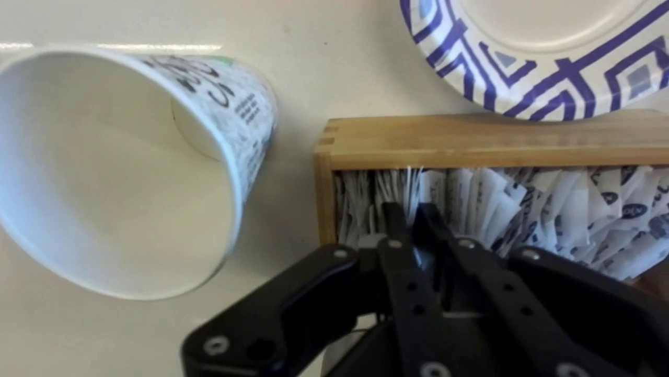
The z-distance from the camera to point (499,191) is 16.0 centimeters.
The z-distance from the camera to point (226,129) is 12.6 centimeters.
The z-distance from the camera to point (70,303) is 30.8 centimeters.
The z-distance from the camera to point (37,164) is 14.2 centimeters.
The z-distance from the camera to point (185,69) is 13.2 centimeters.
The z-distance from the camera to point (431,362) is 7.1 centimeters.
